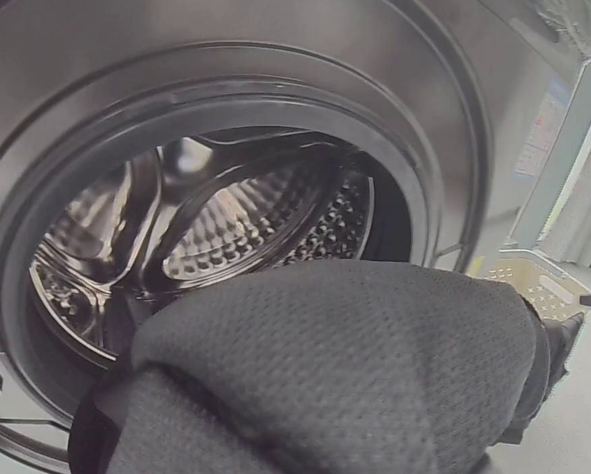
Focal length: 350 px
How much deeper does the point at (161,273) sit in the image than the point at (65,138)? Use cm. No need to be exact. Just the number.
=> 43
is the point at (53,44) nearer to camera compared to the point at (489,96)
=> Yes
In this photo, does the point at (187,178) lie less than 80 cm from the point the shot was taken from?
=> Yes
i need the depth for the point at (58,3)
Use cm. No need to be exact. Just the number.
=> 11
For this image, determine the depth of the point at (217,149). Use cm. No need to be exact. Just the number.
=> 46
